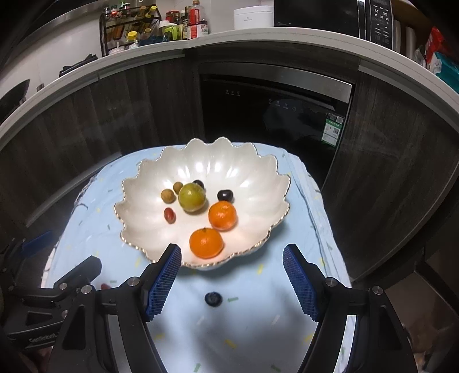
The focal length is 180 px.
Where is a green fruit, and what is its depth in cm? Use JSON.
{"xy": [192, 196], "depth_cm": 28.0}
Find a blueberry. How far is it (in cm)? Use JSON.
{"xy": [214, 299], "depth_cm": 19.7}
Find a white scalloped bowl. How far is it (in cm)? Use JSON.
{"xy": [222, 165], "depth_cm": 36.7}
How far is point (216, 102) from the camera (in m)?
0.632
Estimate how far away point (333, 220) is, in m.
0.512
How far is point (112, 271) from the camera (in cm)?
22.4
